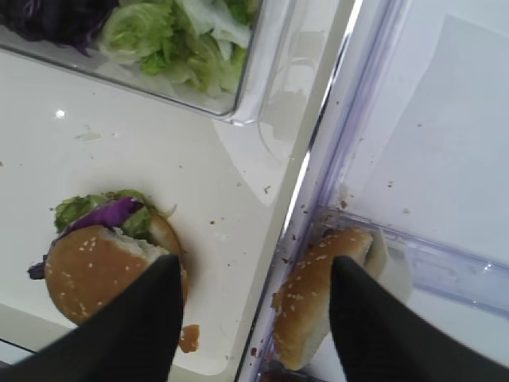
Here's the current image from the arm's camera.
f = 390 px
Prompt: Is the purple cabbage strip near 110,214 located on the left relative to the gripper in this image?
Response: Yep

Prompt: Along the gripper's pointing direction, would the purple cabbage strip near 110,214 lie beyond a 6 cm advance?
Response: Yep

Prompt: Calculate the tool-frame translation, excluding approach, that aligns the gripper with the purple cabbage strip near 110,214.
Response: Left by 8.9 cm and down by 3.4 cm

